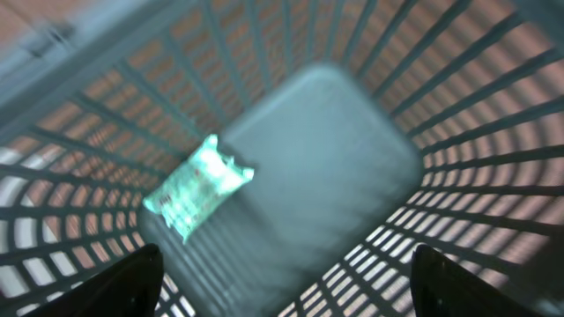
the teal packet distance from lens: 36.2 centimeters
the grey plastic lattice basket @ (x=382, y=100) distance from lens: 38.3 centimeters
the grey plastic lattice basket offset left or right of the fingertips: right 13.3 centimeters
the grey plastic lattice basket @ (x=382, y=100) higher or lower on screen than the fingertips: higher
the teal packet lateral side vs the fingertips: left
